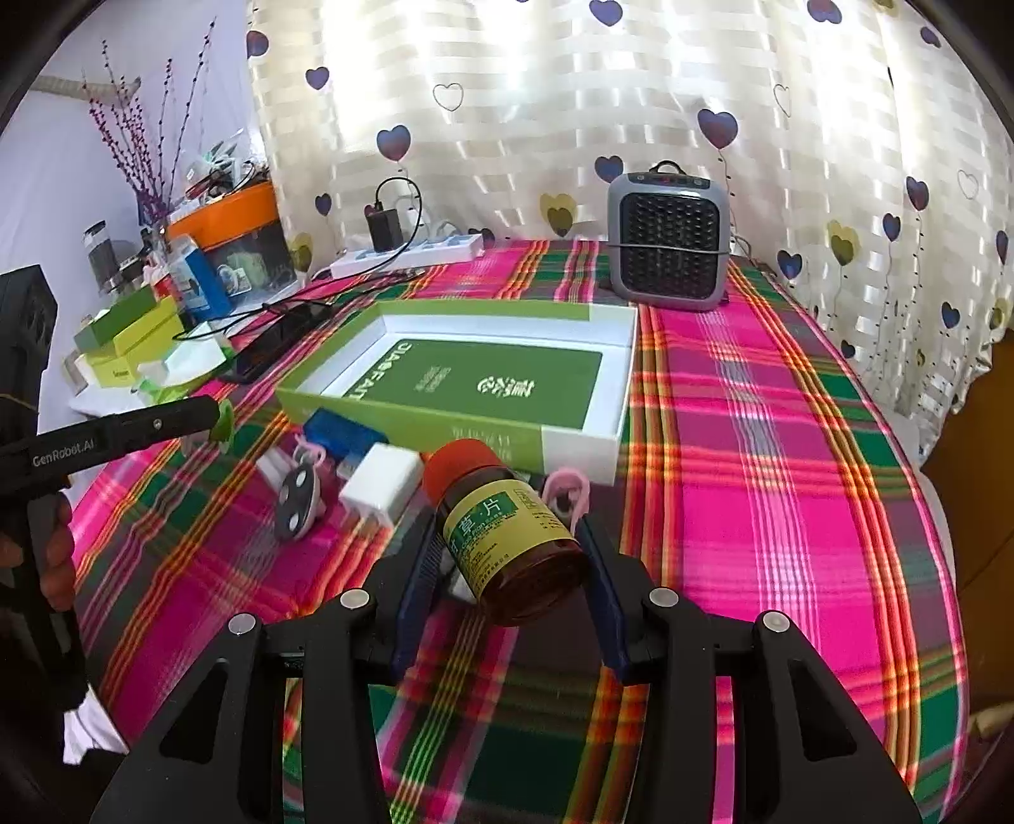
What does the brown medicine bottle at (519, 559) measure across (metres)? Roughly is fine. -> It's about 0.03 metres across.
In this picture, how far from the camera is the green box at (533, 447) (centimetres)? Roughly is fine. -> Estimated at 20 centimetres.
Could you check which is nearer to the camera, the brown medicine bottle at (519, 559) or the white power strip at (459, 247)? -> The brown medicine bottle, by the look of it.
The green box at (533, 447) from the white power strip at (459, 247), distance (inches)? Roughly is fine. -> roughly 17 inches
